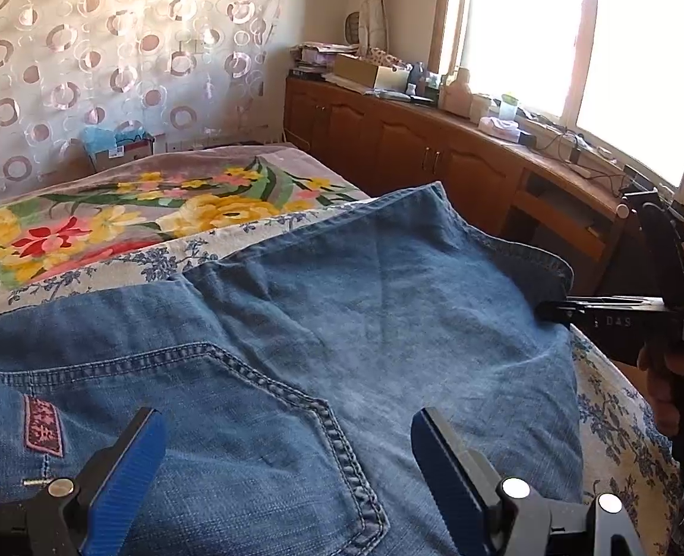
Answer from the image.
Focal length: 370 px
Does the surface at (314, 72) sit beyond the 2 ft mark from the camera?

yes

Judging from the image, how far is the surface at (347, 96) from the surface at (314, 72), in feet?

1.1

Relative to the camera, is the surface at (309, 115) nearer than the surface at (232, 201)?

no

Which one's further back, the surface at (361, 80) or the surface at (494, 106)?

surface at (361, 80)

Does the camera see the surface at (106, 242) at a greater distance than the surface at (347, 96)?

no

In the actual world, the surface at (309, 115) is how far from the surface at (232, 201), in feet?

3.5

